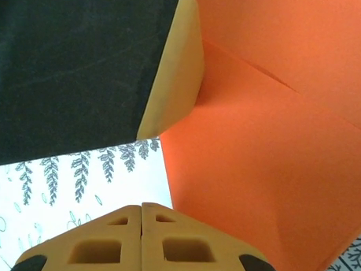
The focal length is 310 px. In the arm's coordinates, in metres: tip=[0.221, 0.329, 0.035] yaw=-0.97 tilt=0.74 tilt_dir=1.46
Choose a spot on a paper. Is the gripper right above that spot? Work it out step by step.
Paper: pixel (281, 77)
Going straight down, the gripper lands at: (169, 205)
Error right in the image ≈ 0.036 m
Error up in the image ≈ 0.043 m
Image right, in the arm's axes = (cos(yaw), sin(yaw)) = (cos(-0.97), sin(-0.97)) = (0.565, -0.825)
Image up, in the arm's axes = (-sin(yaw), cos(yaw)) = (0.825, 0.565)
Move = error right · image right + error up · image up = 0.036 · (0.565, -0.825) + 0.043 · (0.825, 0.565) = (0.056, -0.005) m
Goal = tip + move = (0.221, 0.329) + (0.056, -0.005) = (0.277, 0.324) m
Length of the move = √(0.056² + (-0.005)²) = 0.056 m
Lined up (within 0.02 m)? 0.056 ≥ 0.02, so no
